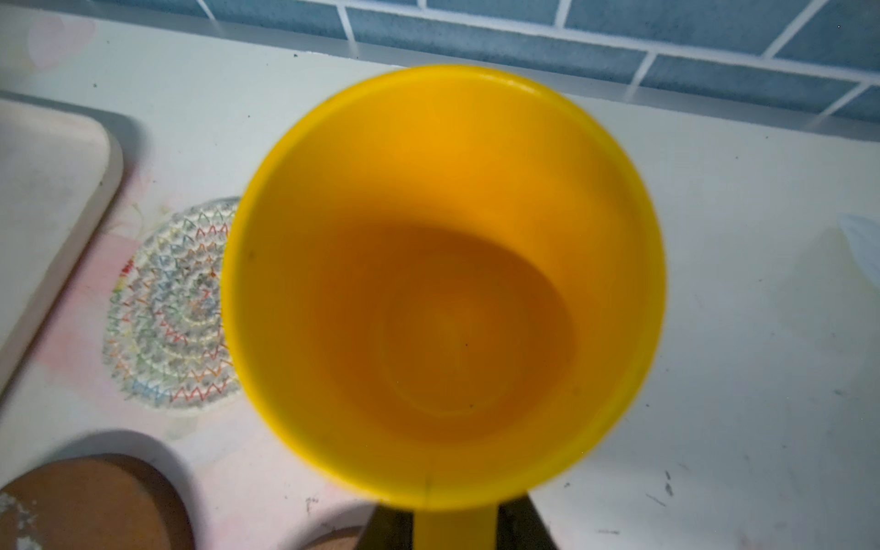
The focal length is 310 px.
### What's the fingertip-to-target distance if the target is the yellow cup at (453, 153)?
Something like 8.4 cm.

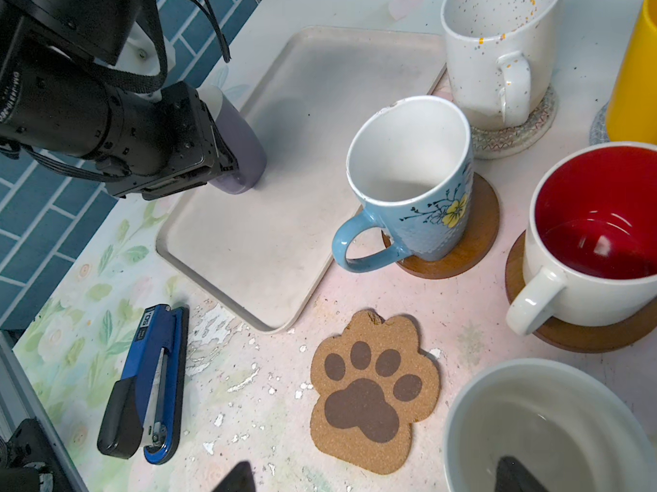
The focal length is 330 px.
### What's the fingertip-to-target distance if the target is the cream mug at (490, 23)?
Something like 36.4 cm.

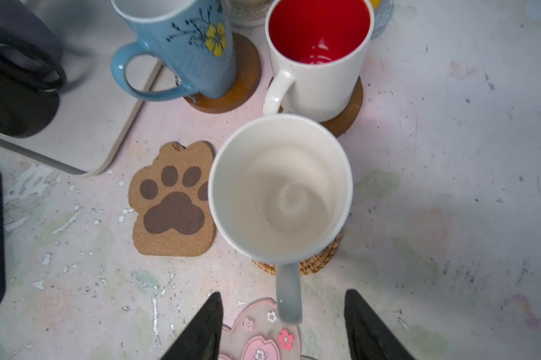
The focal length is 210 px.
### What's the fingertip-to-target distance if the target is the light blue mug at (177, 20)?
Something like 18.8 cm.

